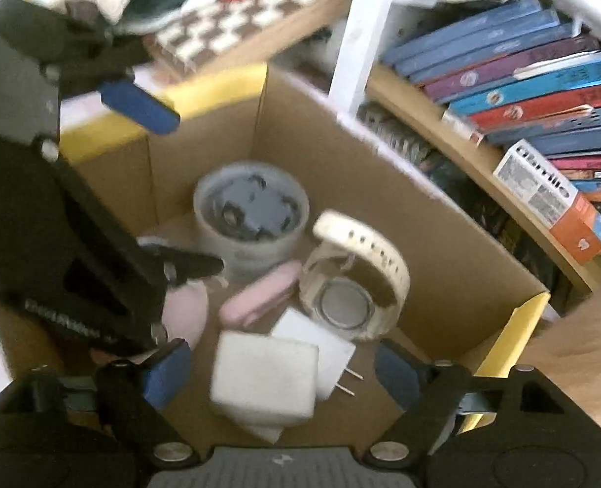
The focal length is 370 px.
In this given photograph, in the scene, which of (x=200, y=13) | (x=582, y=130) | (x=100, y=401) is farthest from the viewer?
(x=200, y=13)

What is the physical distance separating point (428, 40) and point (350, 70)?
0.11 m

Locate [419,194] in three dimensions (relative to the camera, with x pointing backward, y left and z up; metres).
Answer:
(-0.206, -0.070, 0.029)

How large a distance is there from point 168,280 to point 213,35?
0.36m

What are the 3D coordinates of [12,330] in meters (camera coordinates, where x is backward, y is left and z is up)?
(-0.105, 0.109, -0.032)

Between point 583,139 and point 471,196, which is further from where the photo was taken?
point 471,196

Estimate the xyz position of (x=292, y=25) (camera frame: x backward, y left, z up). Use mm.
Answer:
(-389, 7, 264)

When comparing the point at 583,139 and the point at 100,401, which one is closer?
the point at 100,401

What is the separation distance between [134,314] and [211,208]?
0.16m

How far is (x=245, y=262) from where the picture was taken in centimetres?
24.8

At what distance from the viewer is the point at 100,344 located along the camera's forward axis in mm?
96

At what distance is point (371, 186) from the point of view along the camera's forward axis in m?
0.23

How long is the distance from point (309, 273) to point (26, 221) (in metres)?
0.19

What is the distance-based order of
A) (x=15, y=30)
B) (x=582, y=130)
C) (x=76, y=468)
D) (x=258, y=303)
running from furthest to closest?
(x=582, y=130) → (x=258, y=303) → (x=15, y=30) → (x=76, y=468)

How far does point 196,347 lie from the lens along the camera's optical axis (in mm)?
226

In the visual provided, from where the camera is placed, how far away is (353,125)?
0.739 feet

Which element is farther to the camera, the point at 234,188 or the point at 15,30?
the point at 234,188

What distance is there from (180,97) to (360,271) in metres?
0.17

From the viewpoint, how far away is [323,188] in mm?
261

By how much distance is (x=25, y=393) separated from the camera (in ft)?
0.21

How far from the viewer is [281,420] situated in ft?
0.56

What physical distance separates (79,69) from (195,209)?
0.443 feet

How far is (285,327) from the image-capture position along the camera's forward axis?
0.22 metres
